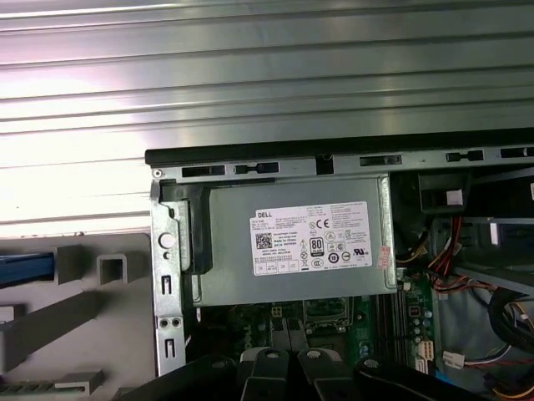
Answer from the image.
[request] How long is the grey power-supply box in actual size? Reply in plain English.
[reply] About 117 mm.
[request] I'm curious how wide the grey power-supply box is. Reply in plain English.
[reply] That'd be about 77 mm.
[request] Could you estimate how far the disk is from the camera? Reply in plain English.
[reply] 290 mm, roughly.
[request] Which has the lower depth value, the grey power-supply box or the grey fixture? Reply in plain English.
[reply] The nearer one is the grey power-supply box.
